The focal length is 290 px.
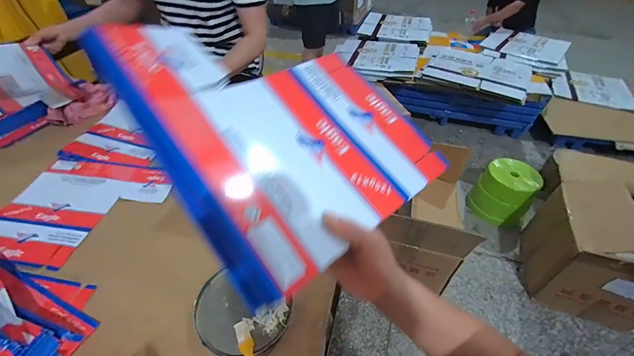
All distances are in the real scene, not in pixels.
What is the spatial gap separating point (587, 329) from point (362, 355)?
906 mm

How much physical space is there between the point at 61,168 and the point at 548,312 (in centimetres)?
180.1

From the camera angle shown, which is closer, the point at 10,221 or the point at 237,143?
the point at 237,143

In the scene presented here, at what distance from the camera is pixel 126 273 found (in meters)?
0.554

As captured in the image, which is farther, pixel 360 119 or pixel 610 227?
pixel 610 227

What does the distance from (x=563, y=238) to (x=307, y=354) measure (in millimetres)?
1359

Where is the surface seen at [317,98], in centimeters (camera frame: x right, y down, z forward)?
(0.0, -10.7, 38.7)

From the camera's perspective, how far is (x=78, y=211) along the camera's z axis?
664 mm

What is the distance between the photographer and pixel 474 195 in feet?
5.304

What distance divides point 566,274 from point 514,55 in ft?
5.350

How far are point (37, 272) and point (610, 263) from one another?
5.194ft

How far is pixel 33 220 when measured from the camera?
0.636m

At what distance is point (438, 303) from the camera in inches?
13.22

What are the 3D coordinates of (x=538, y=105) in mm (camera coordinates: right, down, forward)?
(1521, -500, 1985)

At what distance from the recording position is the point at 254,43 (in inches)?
38.42

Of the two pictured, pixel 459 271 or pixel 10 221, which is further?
pixel 459 271

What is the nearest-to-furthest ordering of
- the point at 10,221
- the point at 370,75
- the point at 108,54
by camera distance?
the point at 108,54 < the point at 10,221 < the point at 370,75

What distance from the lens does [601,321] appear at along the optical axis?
45.85 inches

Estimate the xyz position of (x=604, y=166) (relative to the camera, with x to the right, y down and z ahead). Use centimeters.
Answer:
(123.5, -4.7, 124.0)

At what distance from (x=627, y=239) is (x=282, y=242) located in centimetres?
135.6

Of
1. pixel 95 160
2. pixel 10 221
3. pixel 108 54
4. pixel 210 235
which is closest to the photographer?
pixel 210 235

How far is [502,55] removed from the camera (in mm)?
2052

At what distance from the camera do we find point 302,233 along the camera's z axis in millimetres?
280
